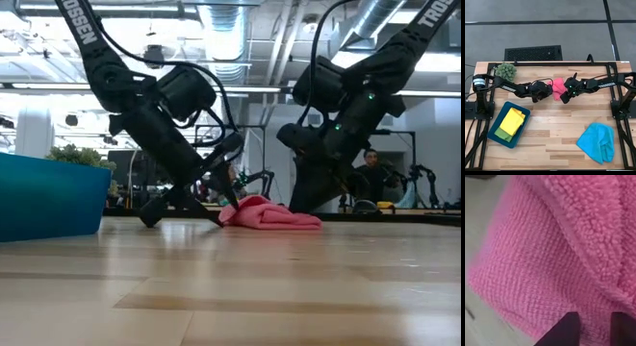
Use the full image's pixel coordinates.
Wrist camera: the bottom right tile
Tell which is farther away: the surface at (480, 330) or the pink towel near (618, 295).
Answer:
The surface at (480, 330) is further.
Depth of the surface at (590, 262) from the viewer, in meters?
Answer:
Roughly 0.116 m from the viewpoint.
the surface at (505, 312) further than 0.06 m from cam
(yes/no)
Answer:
Yes.
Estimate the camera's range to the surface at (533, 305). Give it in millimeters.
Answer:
The camera is 124 mm from the surface at (533, 305).
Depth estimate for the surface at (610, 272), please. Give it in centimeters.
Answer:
Somewhere near 11.6 cm.
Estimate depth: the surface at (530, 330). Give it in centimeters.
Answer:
The surface at (530, 330) sits about 13.1 cm away.
